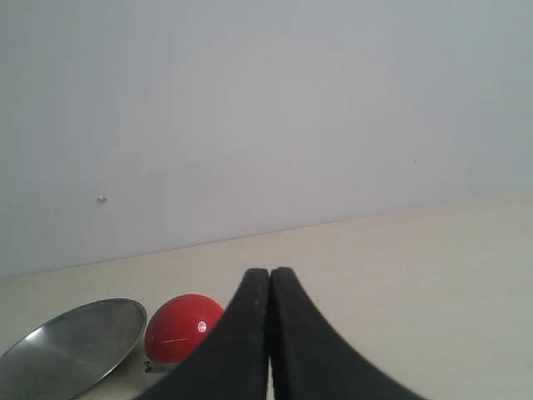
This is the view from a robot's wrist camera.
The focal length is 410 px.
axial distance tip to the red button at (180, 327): 24 centimetres
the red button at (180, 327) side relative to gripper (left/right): left
